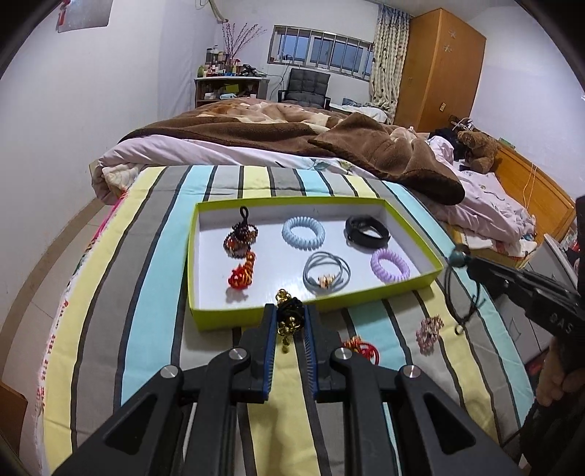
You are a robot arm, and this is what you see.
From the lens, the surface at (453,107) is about 51.8 in away.
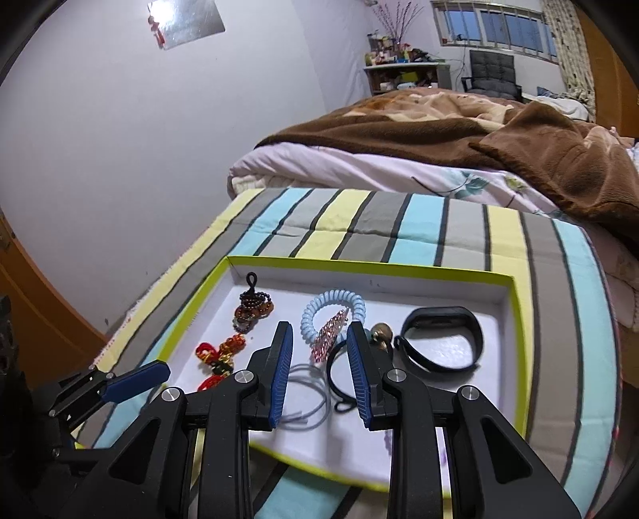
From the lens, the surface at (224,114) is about 43.3 in away.
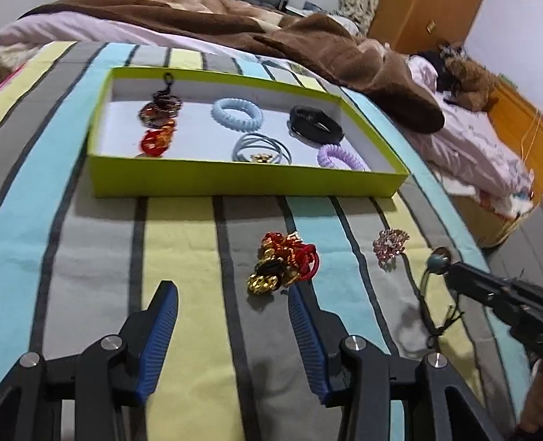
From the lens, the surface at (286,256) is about 6.7 in away.
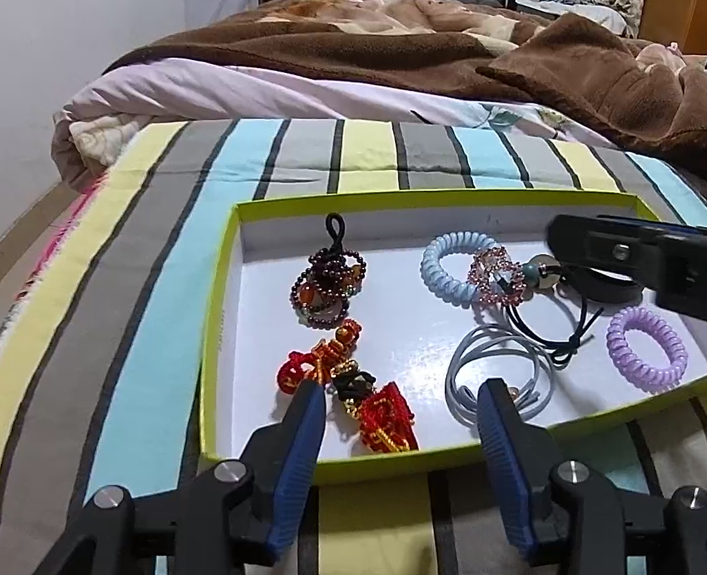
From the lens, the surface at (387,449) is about 5.8 in away.
